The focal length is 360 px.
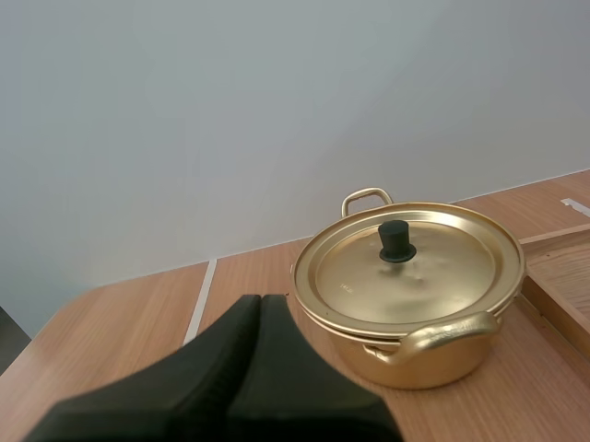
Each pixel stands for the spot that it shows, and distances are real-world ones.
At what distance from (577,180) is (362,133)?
28.5 cm

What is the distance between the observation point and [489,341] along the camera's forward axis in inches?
9.55

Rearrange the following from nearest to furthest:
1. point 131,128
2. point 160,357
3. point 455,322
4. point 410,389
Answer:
point 455,322 < point 410,389 < point 160,357 < point 131,128

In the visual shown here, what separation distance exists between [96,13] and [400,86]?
0.328m

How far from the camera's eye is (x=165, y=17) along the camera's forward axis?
0.362 m

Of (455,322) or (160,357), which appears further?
(160,357)

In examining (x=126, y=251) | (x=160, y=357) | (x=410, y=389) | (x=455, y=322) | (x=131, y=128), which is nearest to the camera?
(x=455, y=322)

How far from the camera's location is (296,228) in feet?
1.609

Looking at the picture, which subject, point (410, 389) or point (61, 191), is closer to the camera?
point (410, 389)

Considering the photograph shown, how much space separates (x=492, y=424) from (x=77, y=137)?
482 mm

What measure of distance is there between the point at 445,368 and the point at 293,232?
290mm

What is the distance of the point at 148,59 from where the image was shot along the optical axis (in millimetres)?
379

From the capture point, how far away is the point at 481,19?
379 millimetres

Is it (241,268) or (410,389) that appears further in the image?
(241,268)

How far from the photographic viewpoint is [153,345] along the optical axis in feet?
1.202

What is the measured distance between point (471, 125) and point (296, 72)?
8.72 inches

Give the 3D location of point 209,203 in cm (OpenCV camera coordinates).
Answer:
(-11.9, -2.2, 46.4)

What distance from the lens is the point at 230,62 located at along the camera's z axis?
385 millimetres

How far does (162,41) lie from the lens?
372mm

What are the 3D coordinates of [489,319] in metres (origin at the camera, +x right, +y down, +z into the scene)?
(0.096, 0.051, 0.182)

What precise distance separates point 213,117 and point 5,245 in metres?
0.339

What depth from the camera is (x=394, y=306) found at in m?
0.234

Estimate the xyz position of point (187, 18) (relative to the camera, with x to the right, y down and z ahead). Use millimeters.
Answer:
(-116, -206, 363)
